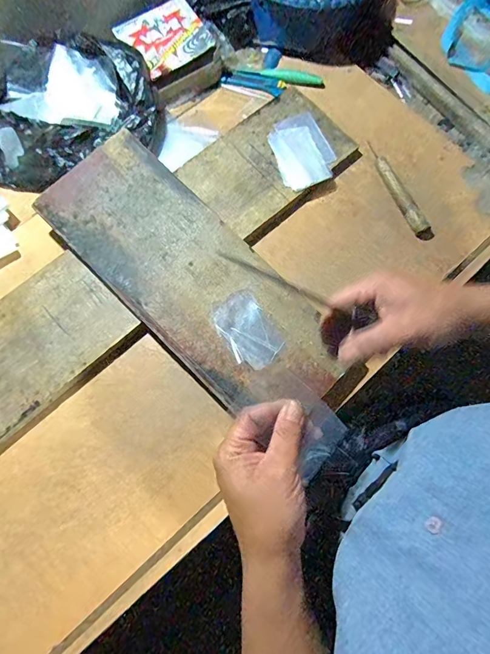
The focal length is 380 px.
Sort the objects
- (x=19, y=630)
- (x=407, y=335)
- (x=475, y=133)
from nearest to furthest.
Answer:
(x=407, y=335)
(x=19, y=630)
(x=475, y=133)

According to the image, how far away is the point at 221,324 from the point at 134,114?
1.215 feet

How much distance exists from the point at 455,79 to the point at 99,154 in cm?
62.0

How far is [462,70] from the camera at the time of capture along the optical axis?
0.650m

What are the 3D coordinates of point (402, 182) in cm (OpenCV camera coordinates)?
(25.7, -23.5, 61.2)

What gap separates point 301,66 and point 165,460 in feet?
2.323

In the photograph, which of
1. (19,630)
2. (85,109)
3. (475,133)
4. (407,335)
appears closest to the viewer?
(407,335)

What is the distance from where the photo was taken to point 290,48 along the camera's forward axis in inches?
26.90

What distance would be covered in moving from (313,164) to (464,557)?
544 millimetres

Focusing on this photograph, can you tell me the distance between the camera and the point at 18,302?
0.538 metres

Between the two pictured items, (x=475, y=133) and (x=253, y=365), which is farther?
(x=475, y=133)

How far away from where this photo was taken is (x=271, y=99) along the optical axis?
637 mm

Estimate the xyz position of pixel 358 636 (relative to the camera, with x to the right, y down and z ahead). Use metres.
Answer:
(0.071, 0.194, 0.236)

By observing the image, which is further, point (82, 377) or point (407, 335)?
point (82, 377)

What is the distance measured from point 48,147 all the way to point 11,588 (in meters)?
0.613

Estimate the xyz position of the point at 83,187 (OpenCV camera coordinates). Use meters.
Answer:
(-0.233, -0.201, 0.542)

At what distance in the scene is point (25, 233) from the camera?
593 mm

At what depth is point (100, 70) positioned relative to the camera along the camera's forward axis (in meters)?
0.583

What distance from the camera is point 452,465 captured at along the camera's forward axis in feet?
0.938

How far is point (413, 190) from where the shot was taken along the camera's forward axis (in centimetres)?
61.7

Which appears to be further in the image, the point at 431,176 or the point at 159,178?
the point at 431,176

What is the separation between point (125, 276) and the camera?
0.521 m

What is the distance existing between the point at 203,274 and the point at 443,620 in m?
0.430
